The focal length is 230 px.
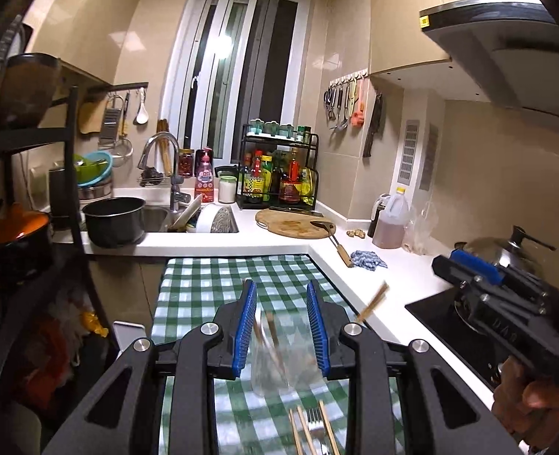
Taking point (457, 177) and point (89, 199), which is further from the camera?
point (89, 199)

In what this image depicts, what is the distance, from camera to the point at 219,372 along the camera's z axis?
0.206 feet

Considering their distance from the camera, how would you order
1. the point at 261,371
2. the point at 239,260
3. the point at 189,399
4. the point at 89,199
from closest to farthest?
the point at 189,399
the point at 261,371
the point at 239,260
the point at 89,199

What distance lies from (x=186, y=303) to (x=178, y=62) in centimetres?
127.3

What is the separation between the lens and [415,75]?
59.1 cm

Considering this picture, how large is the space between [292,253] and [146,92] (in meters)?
1.089

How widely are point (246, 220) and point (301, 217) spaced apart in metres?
0.242

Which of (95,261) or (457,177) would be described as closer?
(95,261)

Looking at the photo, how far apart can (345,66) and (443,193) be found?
2.480 feet

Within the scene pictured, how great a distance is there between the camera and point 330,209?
1.074 m

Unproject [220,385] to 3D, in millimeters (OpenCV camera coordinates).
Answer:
(-101, 267, 309)

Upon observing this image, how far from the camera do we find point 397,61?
564 mm

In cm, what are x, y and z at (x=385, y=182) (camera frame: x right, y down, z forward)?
(47.4, -20.4, 93.3)

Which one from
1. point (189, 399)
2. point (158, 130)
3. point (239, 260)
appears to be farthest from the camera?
point (158, 130)

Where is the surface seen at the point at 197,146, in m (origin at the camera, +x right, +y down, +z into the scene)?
(-0.469, -0.462, 1.178)

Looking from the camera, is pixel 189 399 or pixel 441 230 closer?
pixel 189 399

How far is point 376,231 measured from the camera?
0.860 meters

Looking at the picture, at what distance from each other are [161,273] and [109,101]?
980 millimetres

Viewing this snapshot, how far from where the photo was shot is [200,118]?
113.0 cm

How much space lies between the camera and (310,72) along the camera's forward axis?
110.7 centimetres

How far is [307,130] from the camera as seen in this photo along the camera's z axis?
1139 mm

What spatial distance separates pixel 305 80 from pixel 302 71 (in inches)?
2.84

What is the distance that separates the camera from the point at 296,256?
80.6 cm
